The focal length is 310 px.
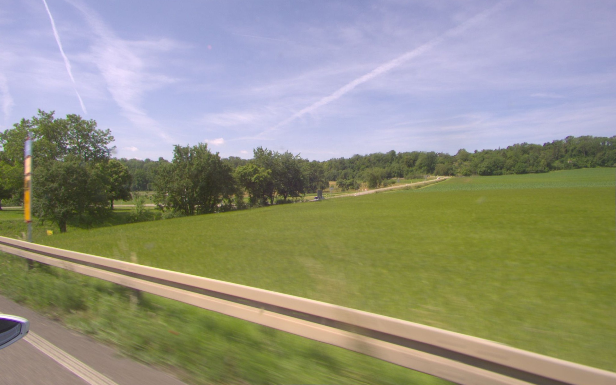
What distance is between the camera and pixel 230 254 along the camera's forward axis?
14.7m

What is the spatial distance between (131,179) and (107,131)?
23.9 metres

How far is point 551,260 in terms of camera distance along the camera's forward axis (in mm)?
11375

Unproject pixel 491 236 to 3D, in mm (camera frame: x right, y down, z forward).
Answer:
(10206, 2026, 17582)

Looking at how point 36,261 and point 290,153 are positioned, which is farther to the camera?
point 290,153

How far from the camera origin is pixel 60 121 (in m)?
50.7

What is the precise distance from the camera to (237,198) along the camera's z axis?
52185 mm

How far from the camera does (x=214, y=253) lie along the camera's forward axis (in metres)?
15.1

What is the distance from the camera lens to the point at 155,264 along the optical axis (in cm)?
1355

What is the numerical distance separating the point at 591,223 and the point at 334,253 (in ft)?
58.9

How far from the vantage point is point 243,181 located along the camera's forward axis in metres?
53.5

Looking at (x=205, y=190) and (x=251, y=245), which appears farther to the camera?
(x=205, y=190)

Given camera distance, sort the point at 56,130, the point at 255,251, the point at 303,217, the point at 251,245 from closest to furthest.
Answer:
1. the point at 255,251
2. the point at 251,245
3. the point at 303,217
4. the point at 56,130

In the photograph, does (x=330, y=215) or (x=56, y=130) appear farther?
(x=56, y=130)

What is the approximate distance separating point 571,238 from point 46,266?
2044 centimetres

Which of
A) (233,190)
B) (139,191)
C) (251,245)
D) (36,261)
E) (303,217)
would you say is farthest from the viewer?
(233,190)

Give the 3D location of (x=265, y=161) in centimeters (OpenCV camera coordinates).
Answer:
(-763, -625, 5582)

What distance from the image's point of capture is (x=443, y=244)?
584 inches

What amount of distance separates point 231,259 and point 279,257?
2.15 meters

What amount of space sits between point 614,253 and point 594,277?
13.7ft

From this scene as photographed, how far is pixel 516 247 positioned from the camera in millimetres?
13772

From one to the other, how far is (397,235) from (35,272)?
15731 mm

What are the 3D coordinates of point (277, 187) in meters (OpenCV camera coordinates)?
(-5.95, -2.05, 59.44)
